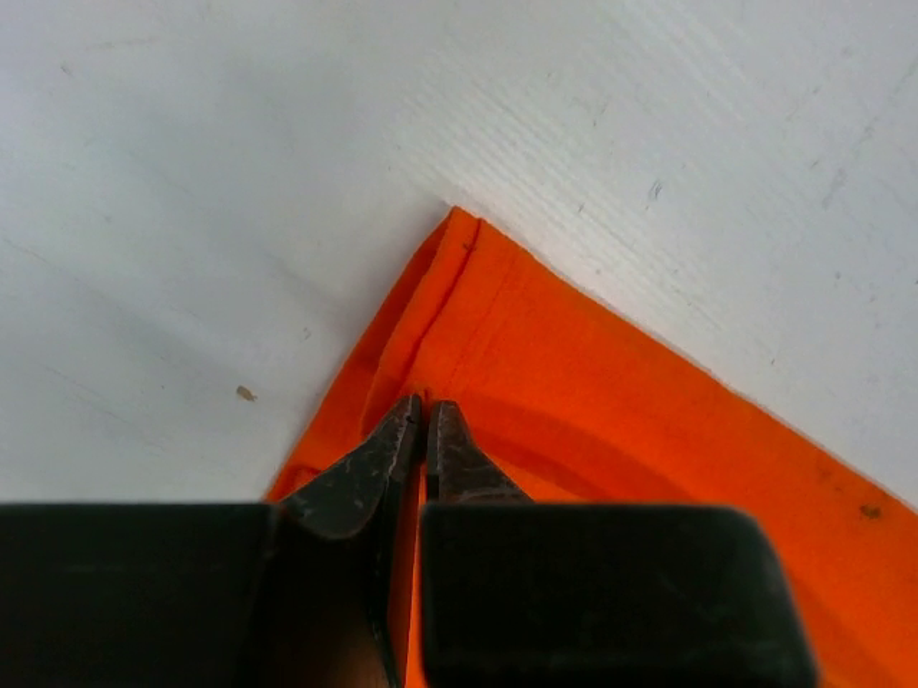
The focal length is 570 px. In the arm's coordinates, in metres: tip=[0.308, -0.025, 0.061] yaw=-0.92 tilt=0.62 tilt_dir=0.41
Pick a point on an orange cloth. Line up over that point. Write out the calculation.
Orange cloth: at (581, 404)
Spot straight below the gripper: (415, 373)
Error right in the image ≈ 0.059 m
Error up in the image ≈ -0.016 m
Image right, in the arm's axes = (cos(yaw), sin(yaw)) = (cos(-0.92), sin(-0.92)) = (0.606, -0.796)
Image up, in the arm's axes = (-sin(yaw), cos(yaw)) = (0.796, 0.606)
Move = error right · image right + error up · image up = 0.059 · (0.606, -0.796) + (-0.016) · (0.796, 0.606) = (0.023, -0.057) m
New position = tip + move = (0.308, -0.025) + (0.023, -0.057) = (0.331, -0.082) m
Distance to move = √(0.023² + (-0.057)²) = 0.061 m
Lined up to begin with (within 0.02 m)? 0.061 ≥ 0.02, so no
